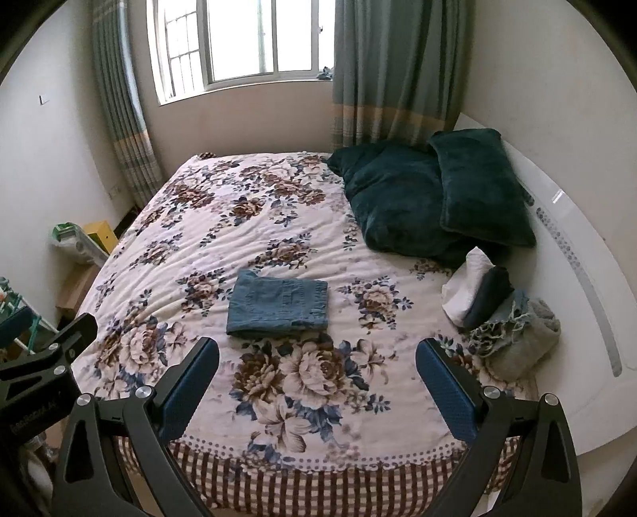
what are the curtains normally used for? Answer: They're drawn across the window to block light and give privacy.
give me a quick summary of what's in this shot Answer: Two black grippers reach toward a bed with a floral cover, a folded blue denim item, dark green pillows and a few bundled cloths, with a curtained window behind.
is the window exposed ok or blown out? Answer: It's mostly blown out to white by the daylight outside.
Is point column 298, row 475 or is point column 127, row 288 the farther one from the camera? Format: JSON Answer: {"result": "point column 127, row 288"}
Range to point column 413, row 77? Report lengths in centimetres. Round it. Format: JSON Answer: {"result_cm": 114}
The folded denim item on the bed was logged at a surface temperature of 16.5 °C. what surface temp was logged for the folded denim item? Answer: It was logged at 16.5 °C.
